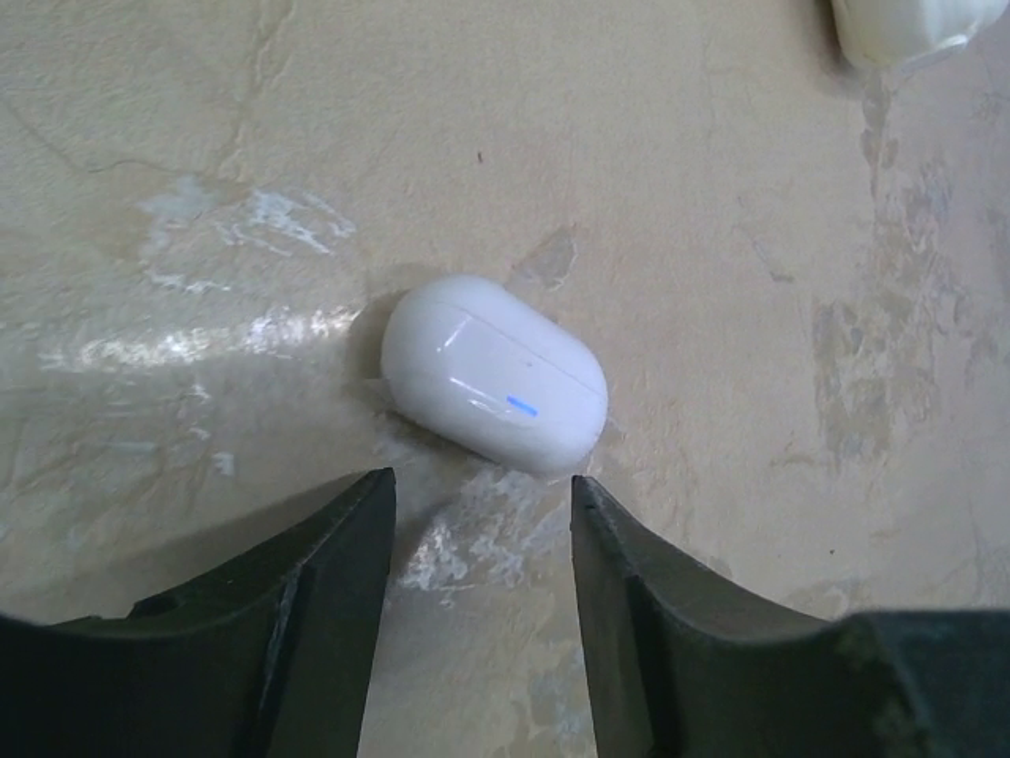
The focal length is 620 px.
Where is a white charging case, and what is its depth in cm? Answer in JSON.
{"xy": [478, 370], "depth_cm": 14.3}
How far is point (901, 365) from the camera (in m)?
0.335
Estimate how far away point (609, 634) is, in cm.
9.0
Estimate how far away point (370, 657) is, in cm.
12.0
